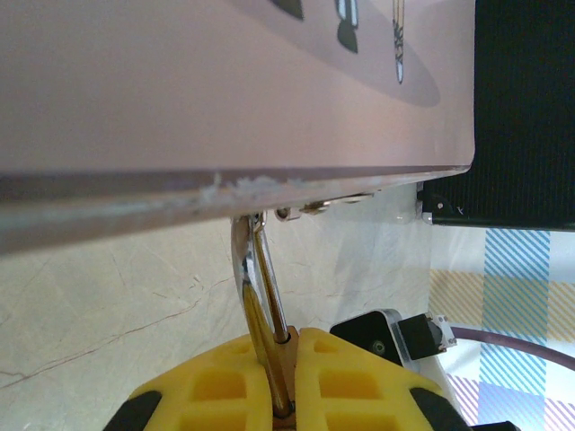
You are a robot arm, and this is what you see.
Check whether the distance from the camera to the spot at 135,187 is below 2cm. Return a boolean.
False
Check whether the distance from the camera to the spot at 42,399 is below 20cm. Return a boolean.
True
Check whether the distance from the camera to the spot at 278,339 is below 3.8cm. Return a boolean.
False
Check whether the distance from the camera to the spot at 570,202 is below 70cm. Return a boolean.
True
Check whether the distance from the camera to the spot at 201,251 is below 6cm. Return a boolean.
False
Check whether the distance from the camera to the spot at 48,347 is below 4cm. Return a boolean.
False
